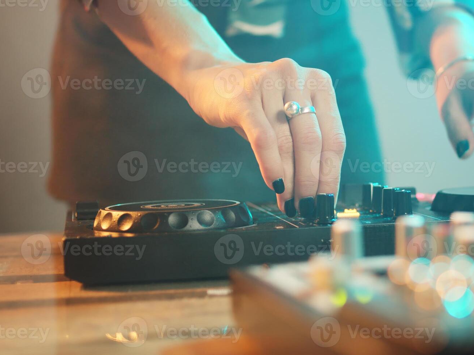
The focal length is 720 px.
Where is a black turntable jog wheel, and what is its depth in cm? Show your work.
Pixel: (172, 215)
Opposite edges: (95, 219), (250, 213)
Apparent size = √((250 - 95)² + (219 - 213)²) = 155 px
True size ≈ 12.6 cm
Distance from the camera = focal length · true size / apparent size = 720 · 12.6 / 155 = 58.5 cm
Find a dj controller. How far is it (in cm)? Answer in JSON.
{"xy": [256, 229], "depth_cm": 58.1}
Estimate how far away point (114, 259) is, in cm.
56.5
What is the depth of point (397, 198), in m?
0.635
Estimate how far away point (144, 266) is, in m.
0.567
